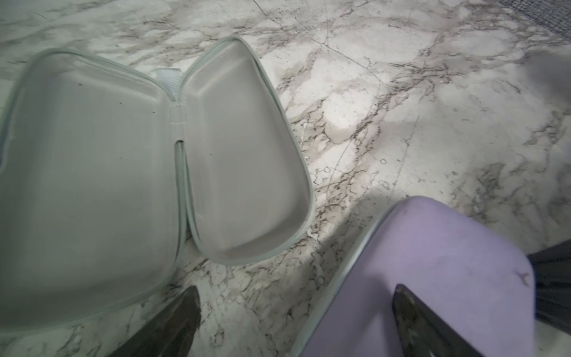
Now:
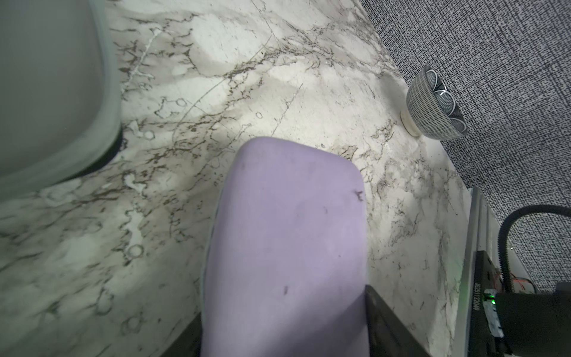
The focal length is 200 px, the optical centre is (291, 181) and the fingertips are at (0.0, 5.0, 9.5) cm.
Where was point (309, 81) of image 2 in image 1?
[425, 110]
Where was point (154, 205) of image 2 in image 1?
[325, 247]
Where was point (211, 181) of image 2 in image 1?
[357, 226]
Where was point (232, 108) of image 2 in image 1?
[360, 162]
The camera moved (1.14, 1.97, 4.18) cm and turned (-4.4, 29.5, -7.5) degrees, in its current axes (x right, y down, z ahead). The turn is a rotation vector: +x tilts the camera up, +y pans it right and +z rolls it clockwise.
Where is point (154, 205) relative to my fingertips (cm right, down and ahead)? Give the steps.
In image 1: (325, 247)
Lens distortion: small
With the camera's turn undone = (325, 247) rotated by (4.4, -29.5, 7.5) degrees = (211, 230)
Parallax in x = 211 - 154 = 57 px
Pixels from centre = 211 - 291 = -80 px
Depth = (focal length * move right - pixels from centre * move ahead) / parallax = (200 * 1.14 - (-80) * 4.18) / 57 = (228 - (-334.4)) / 57 = 562.4 / 57 = 9.9 cm
Right of the camera = (x - centre x) * depth / focal length = (154 - 291) * 9.9 / 200 = -6.8 cm
Down from the camera = (y - centre y) * depth / focal length = (205 - 181) * 9.9 / 200 = 1.2 cm
From the fingertips = (right, down, depth) - fingertips = (-6.8, 1.2, 9.9) - (0.0, 5.0, 9.5) = (-6.8, -3.8, 0.4) cm
Between the fingers? no
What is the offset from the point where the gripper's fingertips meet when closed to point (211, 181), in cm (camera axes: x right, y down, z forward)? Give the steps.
In image 1: (357, 226)
Lens distortion: small
With the camera's turn undone = (357, 226) rotated by (4.4, -29.5, 7.5) degrees = (246, 210)
Parallax in x = 246 - 211 = 35 px
Pixels from centre = 246 - 291 = -45 px
Depth = (focal length * move right - pixels from centre * move ahead) / parallax = (200 * 1.14 - (-45) * 4.18) / 35 = (228 - (-188.1)) / 35 = 416.1 / 35 = 11.9 cm
Right of the camera = (x - centre x) * depth / focal length = (211 - 291) * 11.9 / 200 = -4.8 cm
Down from the camera = (y - centre y) * depth / focal length = (181 - 181) * 11.9 / 200 = 0.0 cm
From the fingertips = (right, down, depth) - fingertips = (-4.8, 0.0, 11.9) - (0.0, 5.0, 9.5) = (-4.8, -5.0, 2.4) cm
Between the fingers? no
